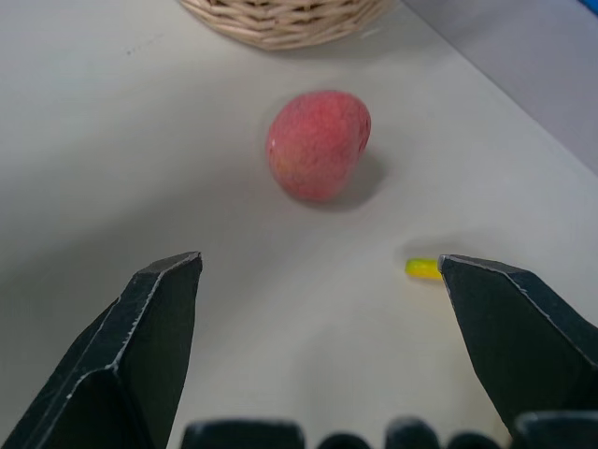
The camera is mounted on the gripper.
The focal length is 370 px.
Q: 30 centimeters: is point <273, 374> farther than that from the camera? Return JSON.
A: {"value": false}
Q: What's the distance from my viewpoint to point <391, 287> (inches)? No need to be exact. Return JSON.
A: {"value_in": 8}
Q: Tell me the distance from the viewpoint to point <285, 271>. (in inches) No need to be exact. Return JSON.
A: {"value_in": 8}
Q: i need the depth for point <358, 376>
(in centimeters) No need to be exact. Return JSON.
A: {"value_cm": 19}
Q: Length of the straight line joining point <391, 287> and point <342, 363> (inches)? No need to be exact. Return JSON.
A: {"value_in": 2}
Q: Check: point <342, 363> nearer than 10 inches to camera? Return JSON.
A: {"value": true}
